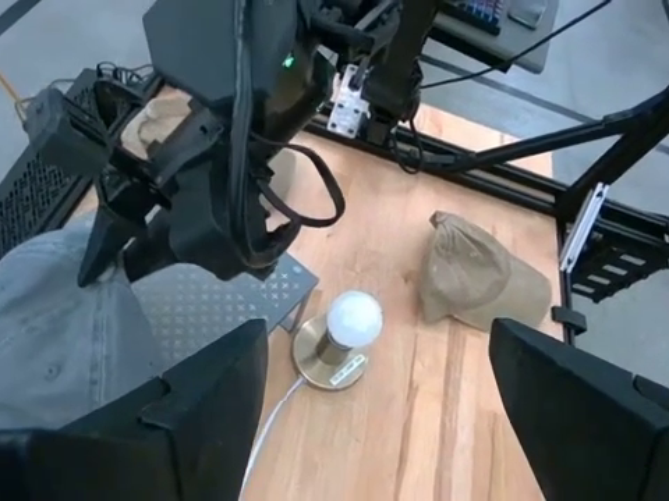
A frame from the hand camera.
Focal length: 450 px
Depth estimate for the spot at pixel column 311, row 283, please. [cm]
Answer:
47.3 centimetres from the camera.
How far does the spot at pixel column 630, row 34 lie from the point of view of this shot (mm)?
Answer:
Roughly 3399 millimetres.
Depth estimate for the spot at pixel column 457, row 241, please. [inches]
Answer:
It's 24.4 inches away.
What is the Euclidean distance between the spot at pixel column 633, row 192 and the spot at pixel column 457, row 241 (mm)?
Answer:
Roughly 2407 millimetres.
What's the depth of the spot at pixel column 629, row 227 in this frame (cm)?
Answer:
About 85.0 centimetres.
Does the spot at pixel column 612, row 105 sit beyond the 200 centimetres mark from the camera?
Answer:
yes
